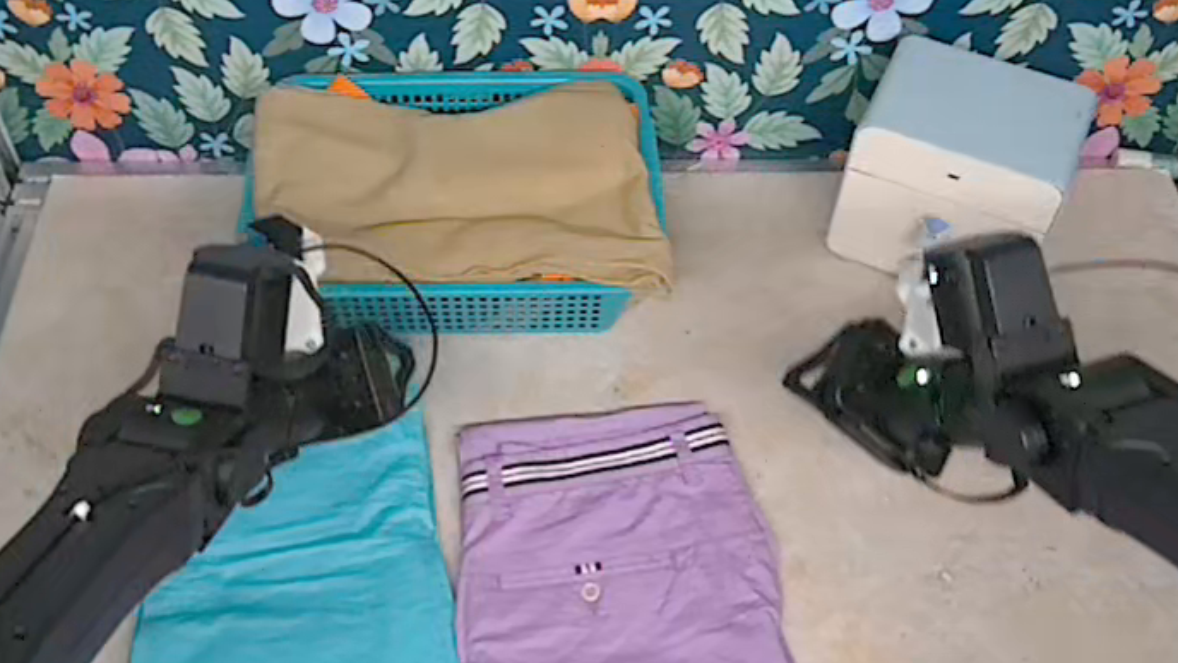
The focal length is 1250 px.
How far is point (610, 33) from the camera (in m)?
1.15
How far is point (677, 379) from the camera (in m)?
1.07
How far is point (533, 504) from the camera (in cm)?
97.4
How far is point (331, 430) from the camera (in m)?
0.79
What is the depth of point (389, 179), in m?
1.08
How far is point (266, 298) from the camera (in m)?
0.70
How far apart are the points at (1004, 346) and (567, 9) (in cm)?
56.8
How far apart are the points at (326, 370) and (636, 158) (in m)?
0.38
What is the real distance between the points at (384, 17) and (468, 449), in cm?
40.7
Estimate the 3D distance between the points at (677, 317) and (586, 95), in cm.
22.0
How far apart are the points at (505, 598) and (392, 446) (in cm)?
15.9
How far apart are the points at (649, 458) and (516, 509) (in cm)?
11.5
